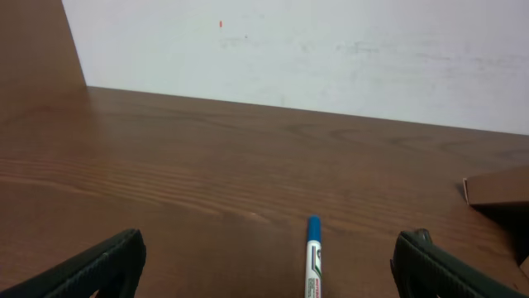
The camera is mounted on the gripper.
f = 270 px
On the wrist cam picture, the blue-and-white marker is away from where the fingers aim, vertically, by 0.142 metres down.
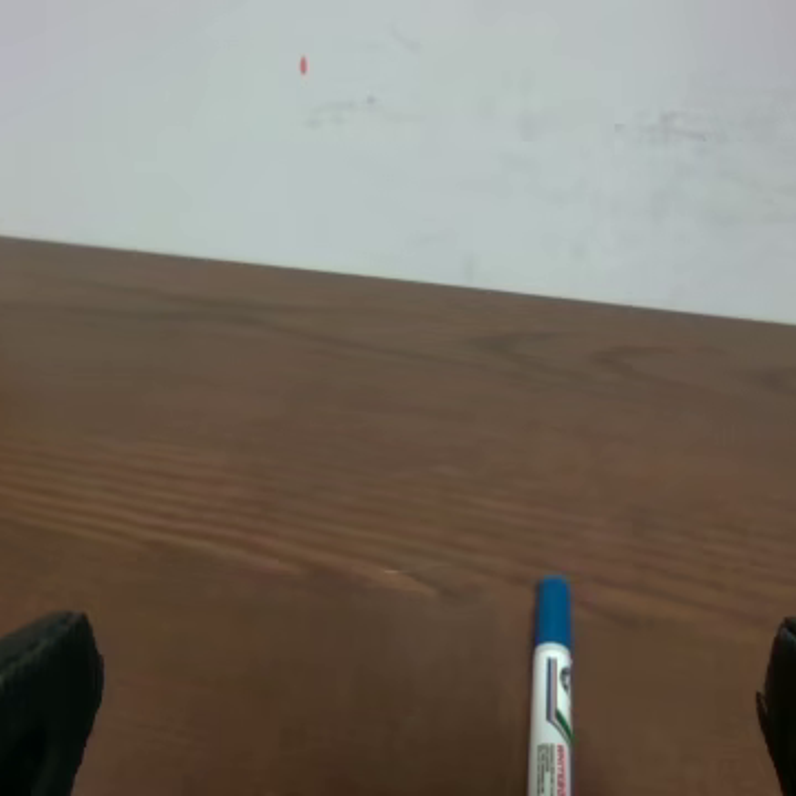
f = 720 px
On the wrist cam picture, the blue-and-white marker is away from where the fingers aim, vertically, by 0.143 metres down.
